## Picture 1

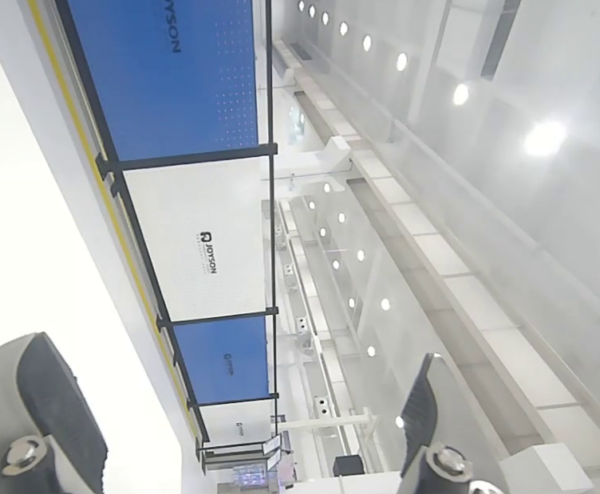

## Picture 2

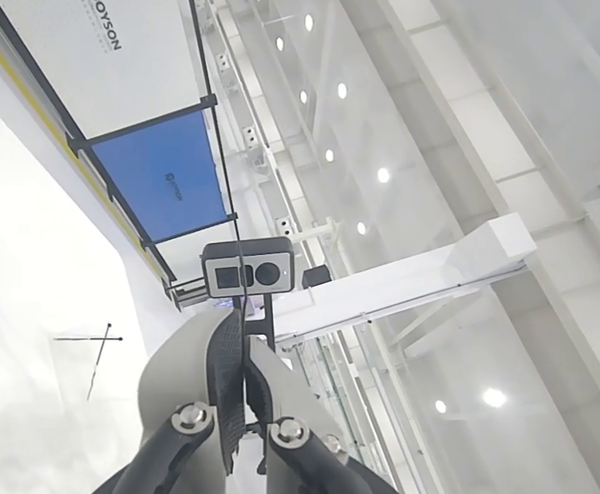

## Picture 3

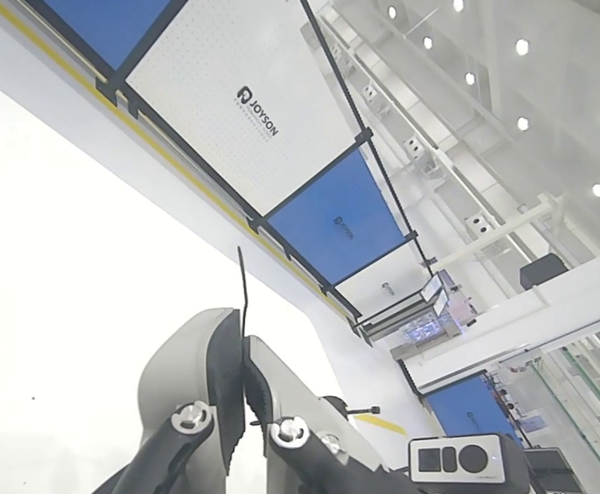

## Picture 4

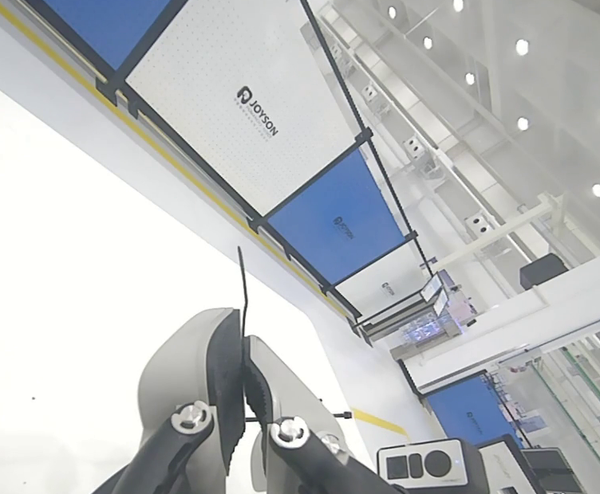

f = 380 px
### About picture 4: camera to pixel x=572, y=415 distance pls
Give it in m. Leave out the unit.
4.70

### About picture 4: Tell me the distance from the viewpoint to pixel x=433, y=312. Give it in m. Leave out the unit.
3.91

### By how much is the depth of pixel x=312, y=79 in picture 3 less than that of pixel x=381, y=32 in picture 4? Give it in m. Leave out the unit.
4.34

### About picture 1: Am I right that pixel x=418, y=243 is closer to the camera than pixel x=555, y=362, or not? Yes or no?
no

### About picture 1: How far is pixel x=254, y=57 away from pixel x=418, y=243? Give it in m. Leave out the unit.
4.20

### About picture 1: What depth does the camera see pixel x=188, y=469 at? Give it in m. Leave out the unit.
3.10

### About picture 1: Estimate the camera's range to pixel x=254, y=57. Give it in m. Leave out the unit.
2.16

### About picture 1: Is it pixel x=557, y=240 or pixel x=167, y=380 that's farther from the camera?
pixel x=557, y=240

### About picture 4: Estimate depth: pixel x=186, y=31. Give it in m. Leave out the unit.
2.06

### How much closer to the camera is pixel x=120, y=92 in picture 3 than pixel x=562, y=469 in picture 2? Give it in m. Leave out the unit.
1.20

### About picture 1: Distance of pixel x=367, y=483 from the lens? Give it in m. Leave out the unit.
4.10

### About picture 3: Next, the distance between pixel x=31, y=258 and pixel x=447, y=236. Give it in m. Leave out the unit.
5.75

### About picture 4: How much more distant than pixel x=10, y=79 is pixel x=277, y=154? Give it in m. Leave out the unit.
1.28

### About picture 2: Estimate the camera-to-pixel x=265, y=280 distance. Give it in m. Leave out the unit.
0.26

